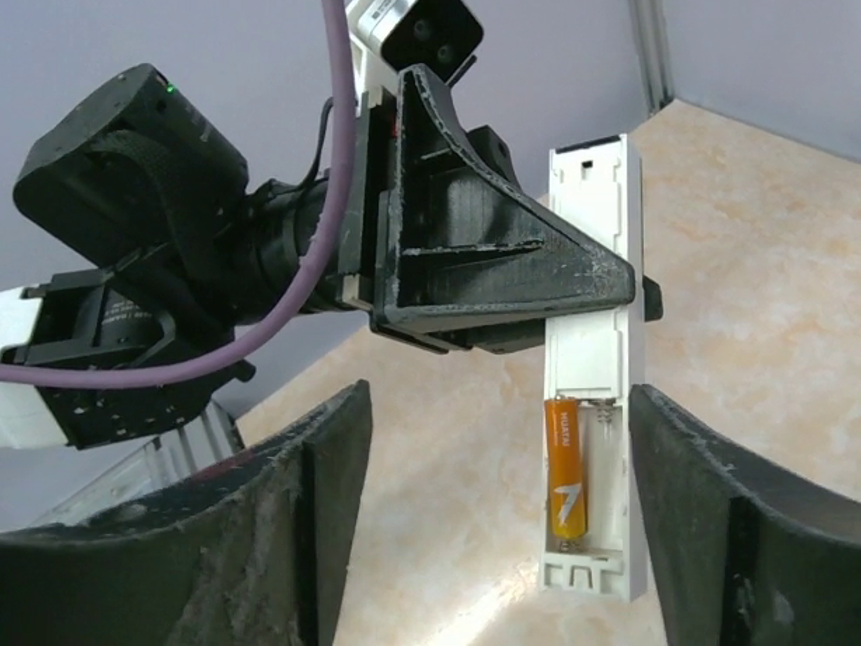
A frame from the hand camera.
[INFO] fingertips to the slim white plastic remote control seen at [593, 212] along approach axis (centimeters): 7.8
[INFO] required lateral move for the slim white plastic remote control seen at [593, 212]: right
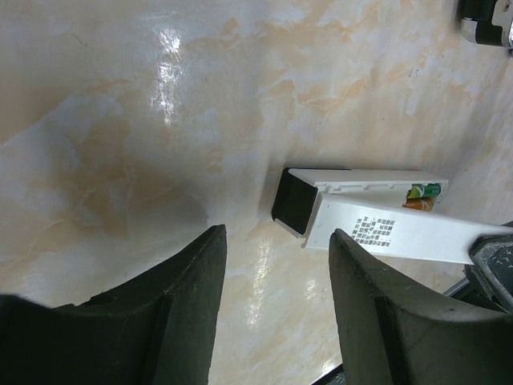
[INFO] fingertips to the lid seen at [394, 233] along approach axis (centimeters): 1.9
[INFO] required lateral move for the lid seen at [394, 233]: right
